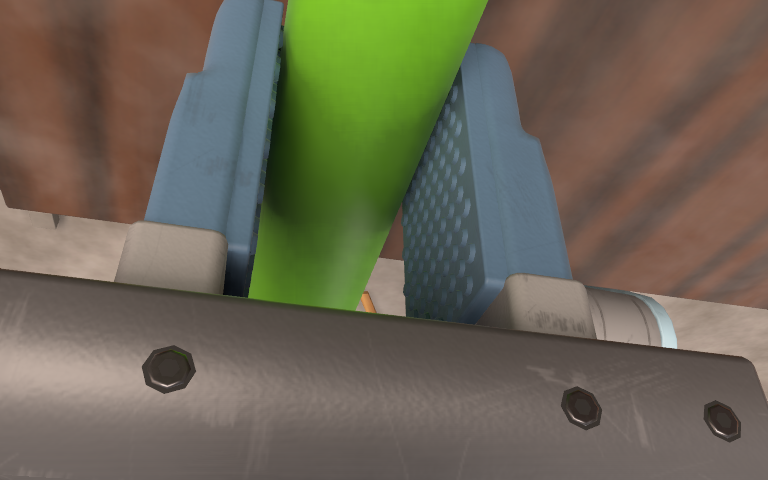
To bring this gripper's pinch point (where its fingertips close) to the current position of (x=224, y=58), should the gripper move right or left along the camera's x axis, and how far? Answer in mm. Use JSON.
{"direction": "left", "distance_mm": 18}

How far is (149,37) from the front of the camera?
224 mm

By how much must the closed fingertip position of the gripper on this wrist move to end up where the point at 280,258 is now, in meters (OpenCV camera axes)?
(-0.015, 0.032, 0.009)

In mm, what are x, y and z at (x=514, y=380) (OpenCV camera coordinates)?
(14, 15, 70)

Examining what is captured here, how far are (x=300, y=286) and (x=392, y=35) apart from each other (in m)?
0.07

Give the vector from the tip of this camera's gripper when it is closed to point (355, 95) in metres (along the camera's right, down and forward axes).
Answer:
(0.002, 0.006, -0.029)

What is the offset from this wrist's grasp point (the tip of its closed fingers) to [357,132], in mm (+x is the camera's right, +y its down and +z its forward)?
(2, 11, -23)

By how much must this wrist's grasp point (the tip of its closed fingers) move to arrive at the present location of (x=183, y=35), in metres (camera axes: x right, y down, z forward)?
(-0.063, -0.043, 0.096)

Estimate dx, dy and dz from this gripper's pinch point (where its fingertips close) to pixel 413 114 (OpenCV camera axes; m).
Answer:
(0.011, 0.008, -0.024)

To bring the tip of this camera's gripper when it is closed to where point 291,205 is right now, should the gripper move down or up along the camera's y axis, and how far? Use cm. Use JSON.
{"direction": "down", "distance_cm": 2.1}

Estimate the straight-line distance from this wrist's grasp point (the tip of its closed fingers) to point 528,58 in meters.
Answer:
0.13

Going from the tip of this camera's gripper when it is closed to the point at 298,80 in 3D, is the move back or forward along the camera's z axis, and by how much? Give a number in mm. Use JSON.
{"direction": "back", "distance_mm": 25}

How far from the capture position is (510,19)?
0.22 m

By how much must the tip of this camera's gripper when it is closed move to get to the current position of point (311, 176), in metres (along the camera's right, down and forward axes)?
(-0.006, 0.017, -0.013)

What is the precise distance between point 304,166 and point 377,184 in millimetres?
13

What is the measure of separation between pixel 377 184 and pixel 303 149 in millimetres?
15

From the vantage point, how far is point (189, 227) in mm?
77

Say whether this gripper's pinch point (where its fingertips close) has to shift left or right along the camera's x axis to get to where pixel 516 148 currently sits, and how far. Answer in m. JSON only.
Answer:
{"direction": "right", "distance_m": 0.027}

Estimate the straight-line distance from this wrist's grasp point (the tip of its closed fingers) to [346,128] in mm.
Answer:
25

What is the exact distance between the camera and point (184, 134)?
8.7cm
